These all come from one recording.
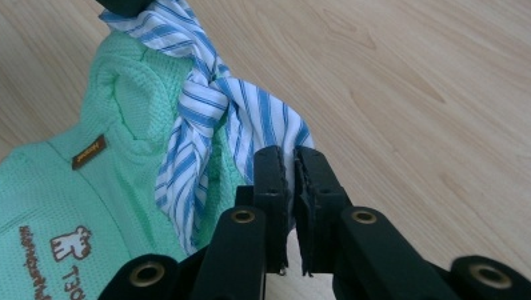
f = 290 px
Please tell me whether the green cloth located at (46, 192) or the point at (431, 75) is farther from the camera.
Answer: point at (431, 75)
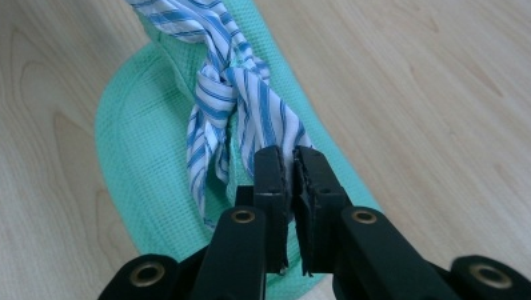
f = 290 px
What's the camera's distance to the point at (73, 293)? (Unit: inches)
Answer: 5.3
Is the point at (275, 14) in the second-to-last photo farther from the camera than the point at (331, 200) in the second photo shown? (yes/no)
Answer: Yes
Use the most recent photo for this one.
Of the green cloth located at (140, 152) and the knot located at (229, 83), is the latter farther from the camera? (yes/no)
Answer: No
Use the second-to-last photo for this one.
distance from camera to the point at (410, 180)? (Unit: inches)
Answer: 8.0
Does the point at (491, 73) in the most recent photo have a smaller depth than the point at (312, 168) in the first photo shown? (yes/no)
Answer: No
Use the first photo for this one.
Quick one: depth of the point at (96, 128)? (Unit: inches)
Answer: 8.1
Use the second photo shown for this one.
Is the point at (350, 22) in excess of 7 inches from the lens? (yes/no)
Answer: Yes
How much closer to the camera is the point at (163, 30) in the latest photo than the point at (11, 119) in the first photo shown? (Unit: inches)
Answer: 4.4
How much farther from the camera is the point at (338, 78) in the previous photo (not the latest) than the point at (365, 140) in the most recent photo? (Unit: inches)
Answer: 1.8
